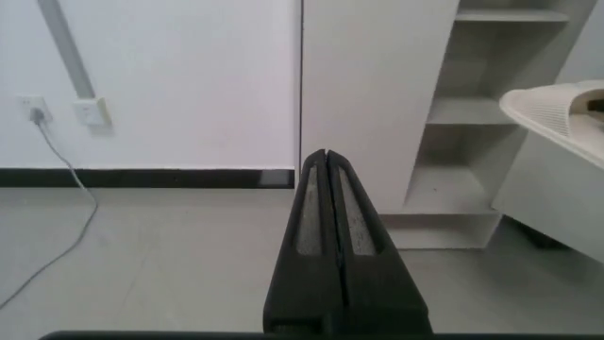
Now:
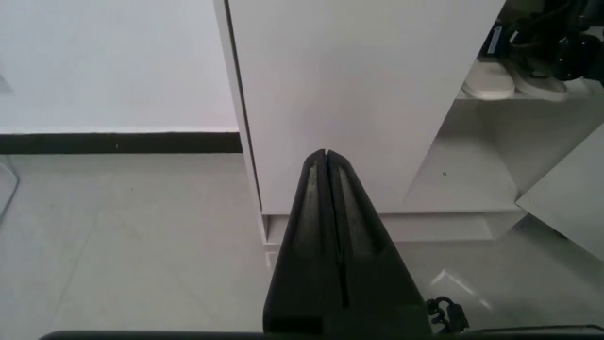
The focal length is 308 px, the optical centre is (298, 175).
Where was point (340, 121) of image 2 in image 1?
[364, 134]
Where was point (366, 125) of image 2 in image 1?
[380, 137]
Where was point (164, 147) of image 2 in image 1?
[218, 182]
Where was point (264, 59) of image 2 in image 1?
[324, 93]
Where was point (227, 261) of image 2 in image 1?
[271, 262]
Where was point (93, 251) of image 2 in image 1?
[163, 255]
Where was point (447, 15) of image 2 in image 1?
[420, 71]
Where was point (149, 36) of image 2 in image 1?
[226, 97]
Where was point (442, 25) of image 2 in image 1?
[418, 76]
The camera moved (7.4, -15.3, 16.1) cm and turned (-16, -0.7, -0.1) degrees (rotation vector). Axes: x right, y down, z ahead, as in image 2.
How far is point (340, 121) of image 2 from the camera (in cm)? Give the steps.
Same point in image 1: (364, 134)
Lens distortion: small
Corrected for the turn = (364, 134) rotated by (16, 0.7, 0.1) degrees = (374, 40)
Parallax in y = 40 - 121 = -81 px
Pixels from centre = 40 - 175 = -135 px
Depth = (focal length · move down - pixels from centre · move ahead) / parallax = (308 · (-15.3) - (-135) · 16.1) / (-81) = (-4712.4 - (-2173.5)) / (-81) = -2538.9 / (-81) = 31.3 cm
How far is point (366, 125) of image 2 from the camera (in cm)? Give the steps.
Same point in image 1: (380, 137)
Lens distortion: small
Corrected for the turn = (380, 137) rotated by (16, 0.7, 0.1) degrees = (391, 44)
Parallax in y = 44 - 125 = -81 px
Pixels from centre = 44 - 175 = -131 px
Depth = (focal length · move down - pixels from centre · move ahead) / parallax = (308 · (-15.3) - (-131) · 16.1) / (-81) = (-4712.4 - (-2109.1)) / (-81) = -2603.3 / (-81) = 32.1 cm
